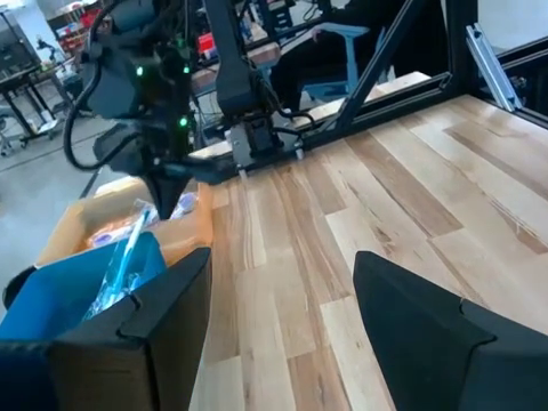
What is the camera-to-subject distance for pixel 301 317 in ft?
1.245

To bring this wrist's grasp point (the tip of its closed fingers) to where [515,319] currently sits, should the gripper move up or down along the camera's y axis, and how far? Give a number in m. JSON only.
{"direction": "down", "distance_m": 0.074}

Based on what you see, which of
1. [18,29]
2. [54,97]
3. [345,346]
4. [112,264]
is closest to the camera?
[345,346]

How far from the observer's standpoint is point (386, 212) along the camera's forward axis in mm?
474

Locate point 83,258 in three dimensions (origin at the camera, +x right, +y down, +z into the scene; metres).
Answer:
(-0.258, 0.072, 0.484)

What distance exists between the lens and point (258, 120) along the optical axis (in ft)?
2.120

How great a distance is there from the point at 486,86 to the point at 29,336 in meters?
0.797

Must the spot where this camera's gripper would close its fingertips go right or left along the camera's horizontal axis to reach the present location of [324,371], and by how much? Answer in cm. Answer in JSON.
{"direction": "right", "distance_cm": 4.1}

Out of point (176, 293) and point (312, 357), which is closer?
point (176, 293)

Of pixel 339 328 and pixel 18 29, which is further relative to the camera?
pixel 18 29

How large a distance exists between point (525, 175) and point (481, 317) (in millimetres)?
470

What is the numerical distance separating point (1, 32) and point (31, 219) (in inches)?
119.41

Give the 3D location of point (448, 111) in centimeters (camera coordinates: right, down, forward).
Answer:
(29.5, -16.0, 64.6)

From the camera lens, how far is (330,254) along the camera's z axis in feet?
1.463

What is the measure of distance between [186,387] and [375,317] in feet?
0.158

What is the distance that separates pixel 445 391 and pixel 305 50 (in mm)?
2003

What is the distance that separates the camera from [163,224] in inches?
19.89

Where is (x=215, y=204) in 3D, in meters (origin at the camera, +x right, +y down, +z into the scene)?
(-0.100, -0.001, 0.622)

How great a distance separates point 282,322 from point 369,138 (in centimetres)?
38.8

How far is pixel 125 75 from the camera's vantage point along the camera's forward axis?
33.6cm

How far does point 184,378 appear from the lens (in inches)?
3.06

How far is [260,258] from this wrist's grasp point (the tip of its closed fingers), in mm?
369

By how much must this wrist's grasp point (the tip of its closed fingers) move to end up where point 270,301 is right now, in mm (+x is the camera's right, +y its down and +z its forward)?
(-8, 87, 300)

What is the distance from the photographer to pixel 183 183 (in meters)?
0.467

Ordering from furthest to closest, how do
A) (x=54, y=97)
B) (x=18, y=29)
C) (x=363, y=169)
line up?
(x=54, y=97)
(x=18, y=29)
(x=363, y=169)

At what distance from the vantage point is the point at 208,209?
1.878ft
